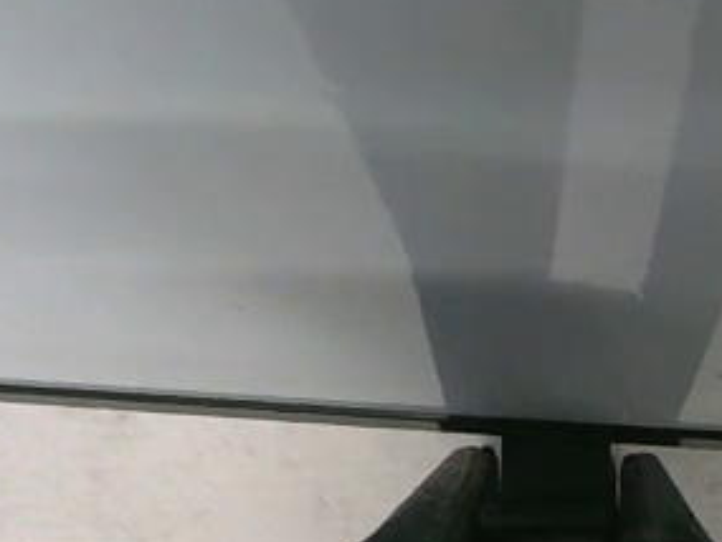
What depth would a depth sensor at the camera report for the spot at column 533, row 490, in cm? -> 12.9 centimetres
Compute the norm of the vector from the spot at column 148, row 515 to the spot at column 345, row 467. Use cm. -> 3.4 centimetres
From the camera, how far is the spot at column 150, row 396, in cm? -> 16.5 centimetres
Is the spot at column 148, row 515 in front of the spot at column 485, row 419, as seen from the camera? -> no
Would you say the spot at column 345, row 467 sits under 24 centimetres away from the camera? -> yes
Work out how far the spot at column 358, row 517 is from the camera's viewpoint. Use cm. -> 16.4 centimetres
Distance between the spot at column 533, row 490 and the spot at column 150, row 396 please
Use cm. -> 6.1 centimetres
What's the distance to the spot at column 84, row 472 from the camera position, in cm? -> 17.4 centimetres
